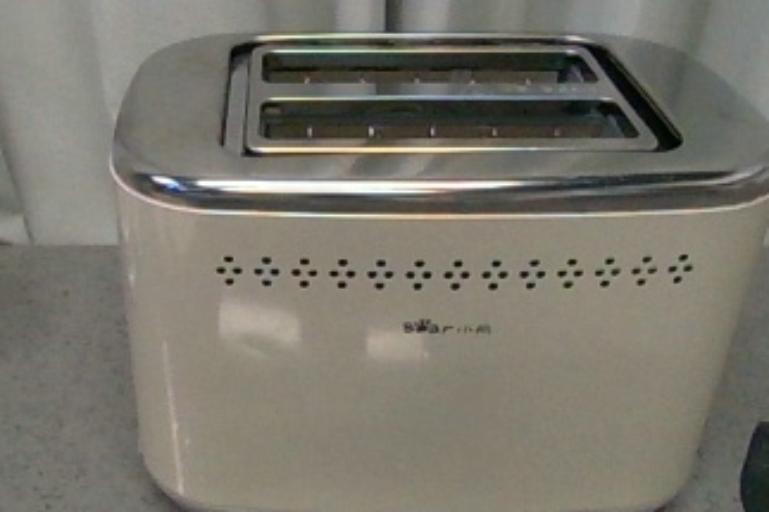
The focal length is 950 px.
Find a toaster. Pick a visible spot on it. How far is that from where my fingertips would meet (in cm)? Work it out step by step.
Where the fingertips would meet: at (330, 448), depth ≈ 10.0 cm
Toaster: at (436, 270), depth ≈ 33.5 cm
Forward = object depth - fingertip depth = 33.5 - 10.0 = 23.5 cm
Right of the fingertips ≈ 5.6 cm
Down from the fingertips ≈ -1.0 cm
Distance = √(forward² + right² + down²) = √(23.5² + 5.6² + (-1.0)²) = 24.2 cm
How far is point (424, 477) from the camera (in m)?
0.391
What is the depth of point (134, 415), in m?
0.494
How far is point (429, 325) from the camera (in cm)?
34.9
